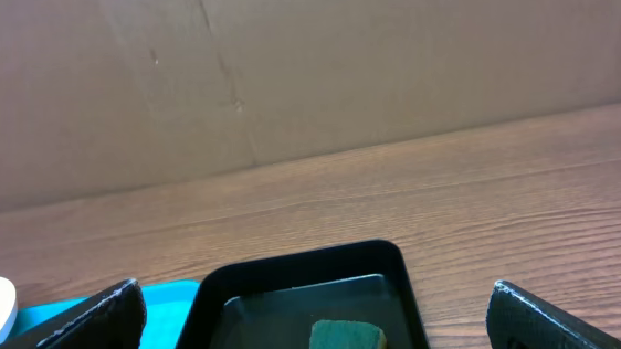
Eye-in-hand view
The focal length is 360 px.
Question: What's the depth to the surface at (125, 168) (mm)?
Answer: 678 mm

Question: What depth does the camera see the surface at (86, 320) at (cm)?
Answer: 7.3 cm

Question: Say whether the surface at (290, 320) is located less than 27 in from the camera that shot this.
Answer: yes

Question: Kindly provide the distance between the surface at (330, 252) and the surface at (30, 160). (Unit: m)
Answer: 0.664 m

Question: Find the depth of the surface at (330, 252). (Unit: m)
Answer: 0.337 m

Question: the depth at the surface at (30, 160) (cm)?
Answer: 68.6 cm

